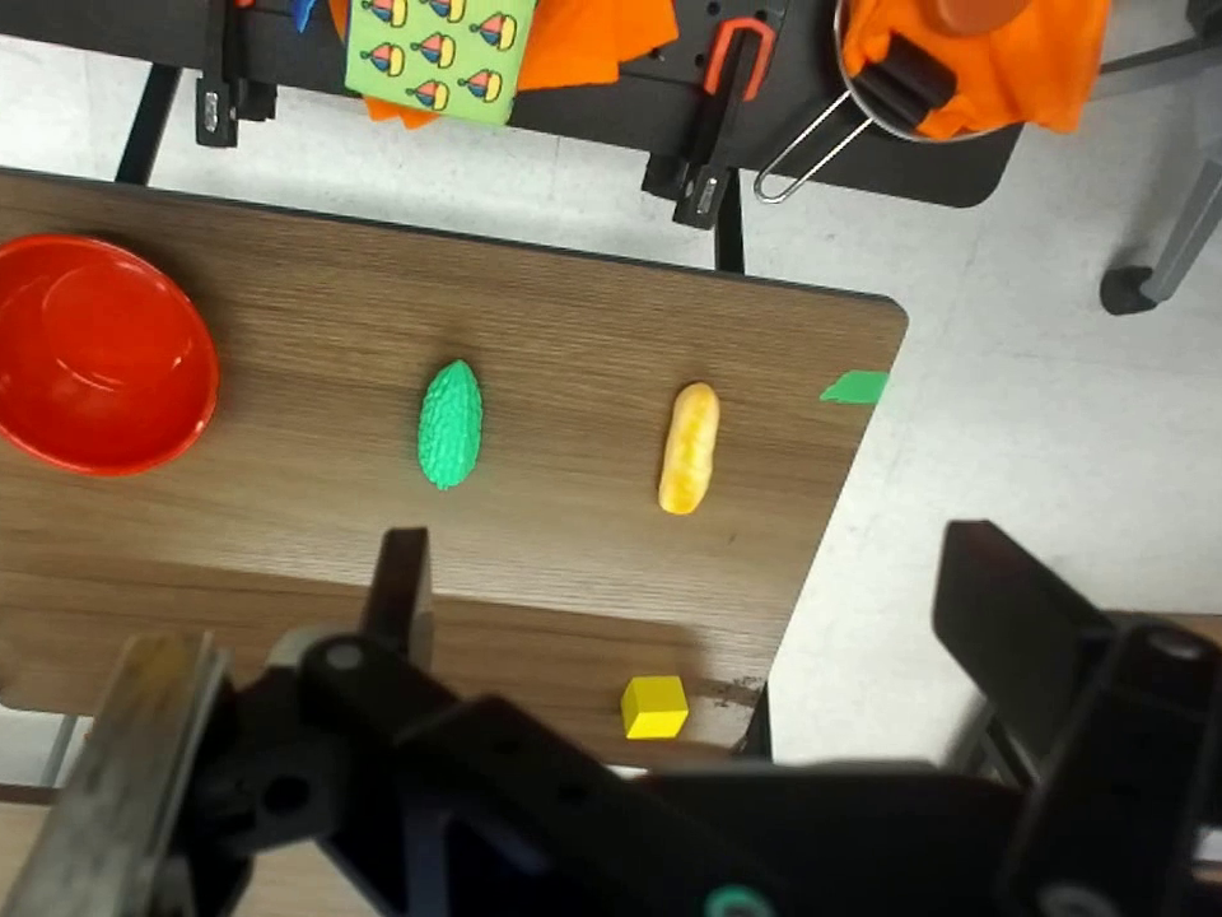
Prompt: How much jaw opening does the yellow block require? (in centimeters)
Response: Around 5.8 cm across.

